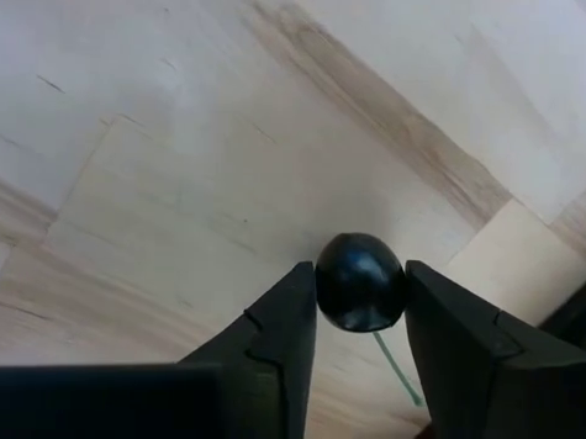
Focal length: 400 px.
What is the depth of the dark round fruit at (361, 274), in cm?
10.5
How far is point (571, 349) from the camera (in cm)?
6.2
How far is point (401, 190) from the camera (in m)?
0.114
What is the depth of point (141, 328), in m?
0.120
